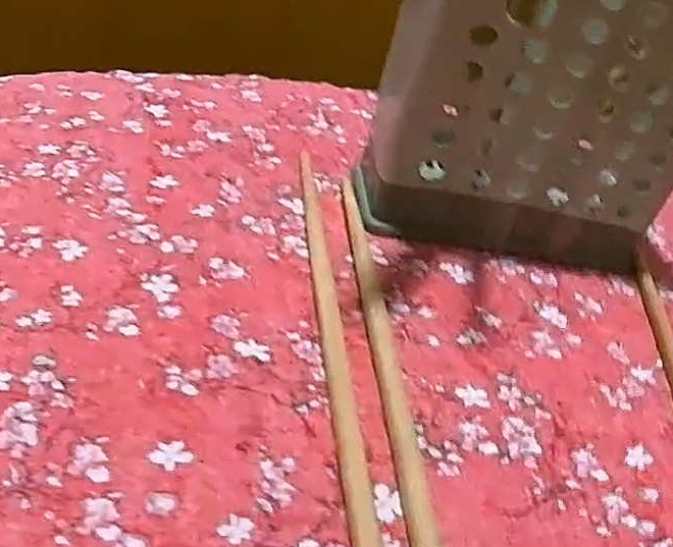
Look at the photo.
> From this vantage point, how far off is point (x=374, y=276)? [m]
0.218 meters
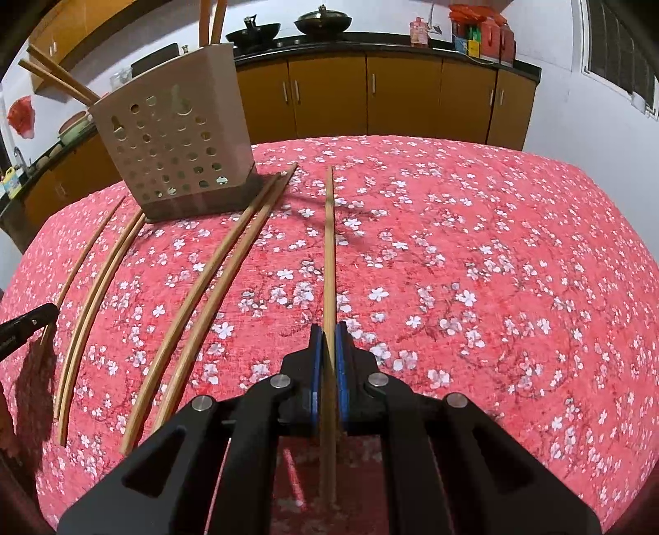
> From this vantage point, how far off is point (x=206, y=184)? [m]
0.192 meters
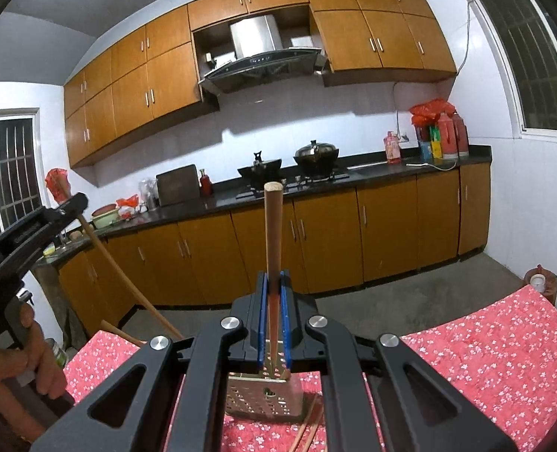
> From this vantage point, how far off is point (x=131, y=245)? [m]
1.490 meters
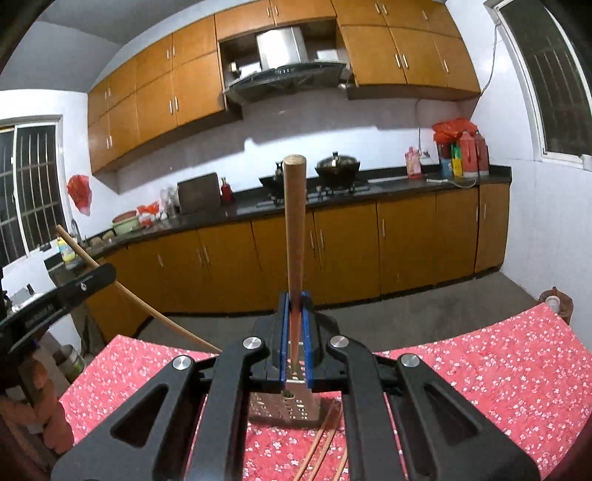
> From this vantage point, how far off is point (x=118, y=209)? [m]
1.994 meters
